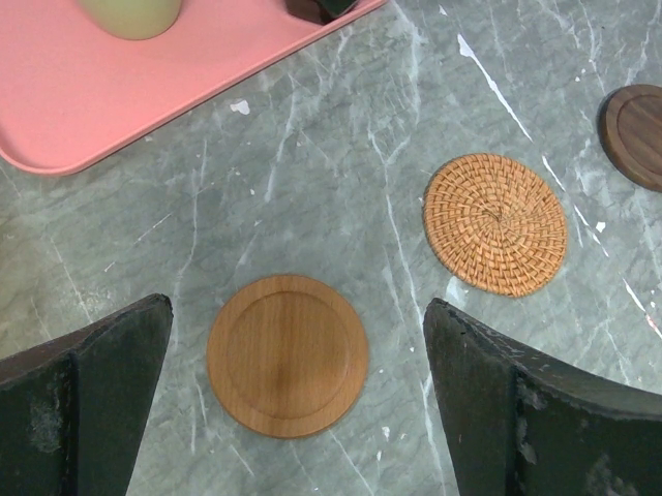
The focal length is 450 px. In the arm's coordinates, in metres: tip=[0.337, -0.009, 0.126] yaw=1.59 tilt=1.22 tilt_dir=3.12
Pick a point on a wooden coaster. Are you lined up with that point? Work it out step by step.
Wooden coaster: at (288, 348)
Going straight down, the gripper lands at: (283, 344)
Error right in the image ≈ 0.003 m
Error up in the image ≈ -0.003 m
Image right, in the arm's axes = (cos(yaw), sin(yaw)) = (cos(1.59), sin(1.59)) = (-0.019, 1.000)
Image up, in the arm's axes = (-sin(yaw), cos(yaw)) = (-1.000, -0.019)
Move = error right × image right + error up × image up = 0.003 × (-0.019, 1.000) + (-0.003) × (-1.000, -0.019) = (0.003, 0.003) m
Target = tip + move = (0.337, -0.009) + (0.003, 0.003) = (0.340, -0.006) m
Length of the move = √(0.003² + 0.003²) = 0.004 m
Lined up (within 0.02 m)? 0.004 < 0.02, so yes
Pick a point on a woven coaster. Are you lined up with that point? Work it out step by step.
Woven coaster: at (495, 224)
Going straight down, the gripper lands at: (283, 344)
Error right in the image ≈ 0.136 m
Error up in the image ≈ 0.079 m
Image right, in the arm's axes = (cos(yaw), sin(yaw)) = (cos(1.59), sin(1.59)) = (-0.019, 1.000)
Image up, in the arm's axes = (-sin(yaw), cos(yaw)) = (-1.000, -0.019)
Move = error right × image right + error up × image up = 0.136 × (-0.019, 1.000) + 0.079 × (-1.000, -0.019) = (-0.082, 0.134) m
Target = tip + move = (0.337, -0.009) + (-0.082, 0.134) = (0.255, 0.125) m
Length of the move = √((-0.082)² + 0.134²) = 0.157 m
Lined up (within 0.02 m)? 0.157 ≥ 0.02, so no
